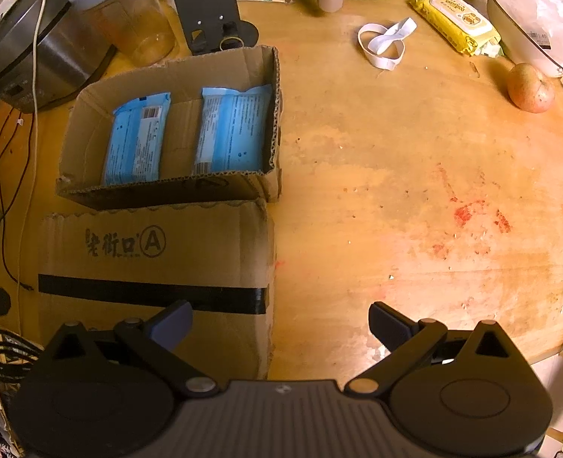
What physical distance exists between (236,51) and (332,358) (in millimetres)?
307

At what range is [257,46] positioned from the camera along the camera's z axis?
0.710 feet

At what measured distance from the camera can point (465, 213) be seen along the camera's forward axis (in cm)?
25.7

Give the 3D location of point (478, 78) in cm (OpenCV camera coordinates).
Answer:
(28.2, -21.9, 28.0)

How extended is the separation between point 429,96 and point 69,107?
52.1 cm

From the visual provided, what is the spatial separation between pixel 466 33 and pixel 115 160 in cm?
49.0

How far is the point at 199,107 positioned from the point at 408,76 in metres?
0.257

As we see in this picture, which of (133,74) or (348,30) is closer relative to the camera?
(133,74)

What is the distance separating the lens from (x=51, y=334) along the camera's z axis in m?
0.181

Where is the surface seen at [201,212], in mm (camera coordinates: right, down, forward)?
(-54, -11, 185)

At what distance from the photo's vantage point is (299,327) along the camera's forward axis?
25.4 centimetres

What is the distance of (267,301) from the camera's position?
0.630ft

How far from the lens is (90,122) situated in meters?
0.257

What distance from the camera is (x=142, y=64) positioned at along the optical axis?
0.957ft

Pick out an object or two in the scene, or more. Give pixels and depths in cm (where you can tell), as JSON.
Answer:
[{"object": "white band", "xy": [384, 40]}, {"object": "open cardboard box", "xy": [77, 133], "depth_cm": 23.9}, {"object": "apple", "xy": [530, 86]}]

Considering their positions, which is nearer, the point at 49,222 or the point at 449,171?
the point at 49,222

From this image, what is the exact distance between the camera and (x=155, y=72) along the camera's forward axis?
23.7 centimetres

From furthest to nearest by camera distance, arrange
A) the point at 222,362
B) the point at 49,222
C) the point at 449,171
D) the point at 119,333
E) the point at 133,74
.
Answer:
the point at 449,171
the point at 133,74
the point at 49,222
the point at 222,362
the point at 119,333
